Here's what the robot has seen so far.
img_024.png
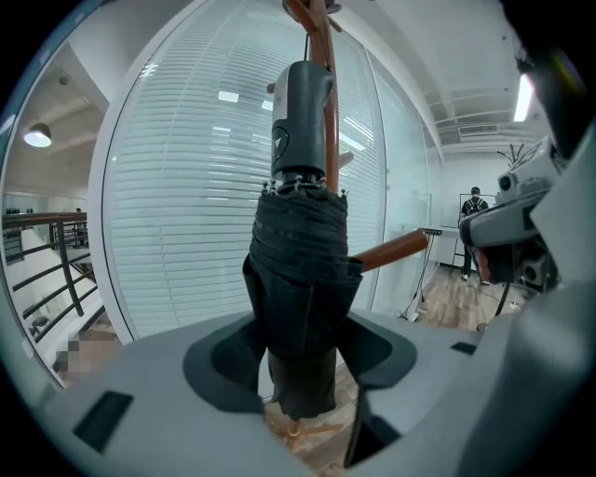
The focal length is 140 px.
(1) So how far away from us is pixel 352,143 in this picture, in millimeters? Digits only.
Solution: 503
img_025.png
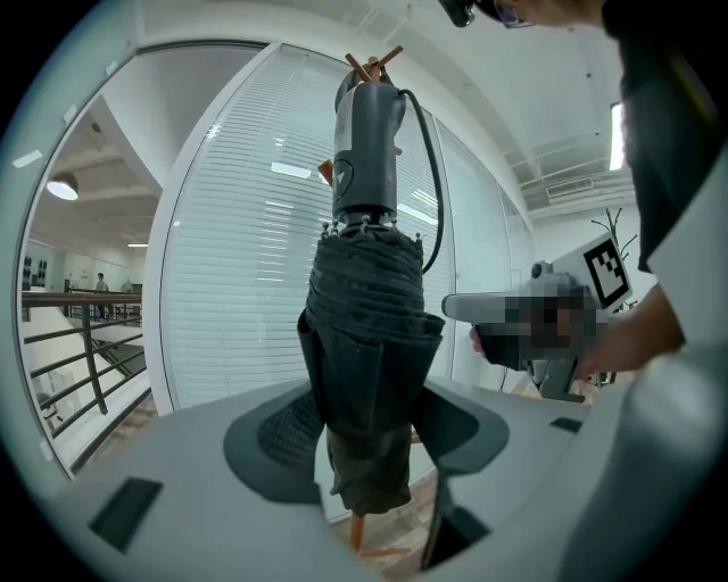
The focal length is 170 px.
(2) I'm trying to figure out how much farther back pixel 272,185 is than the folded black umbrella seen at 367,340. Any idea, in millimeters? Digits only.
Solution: 331
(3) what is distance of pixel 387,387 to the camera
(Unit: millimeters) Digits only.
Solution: 77
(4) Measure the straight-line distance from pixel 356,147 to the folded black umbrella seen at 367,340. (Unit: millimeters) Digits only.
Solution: 104
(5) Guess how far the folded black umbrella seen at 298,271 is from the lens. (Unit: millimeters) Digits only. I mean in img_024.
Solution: 70
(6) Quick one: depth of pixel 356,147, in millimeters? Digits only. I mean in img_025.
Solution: 81
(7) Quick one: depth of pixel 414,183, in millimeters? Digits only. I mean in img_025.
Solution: 679
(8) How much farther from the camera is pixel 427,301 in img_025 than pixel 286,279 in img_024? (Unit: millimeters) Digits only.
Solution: 603
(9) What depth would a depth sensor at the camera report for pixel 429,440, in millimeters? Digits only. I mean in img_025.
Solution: 77
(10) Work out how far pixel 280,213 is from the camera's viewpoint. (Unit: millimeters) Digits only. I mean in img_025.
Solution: 418
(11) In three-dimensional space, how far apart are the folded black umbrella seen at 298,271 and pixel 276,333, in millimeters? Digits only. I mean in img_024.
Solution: 50
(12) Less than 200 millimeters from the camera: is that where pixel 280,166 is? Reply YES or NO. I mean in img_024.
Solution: YES
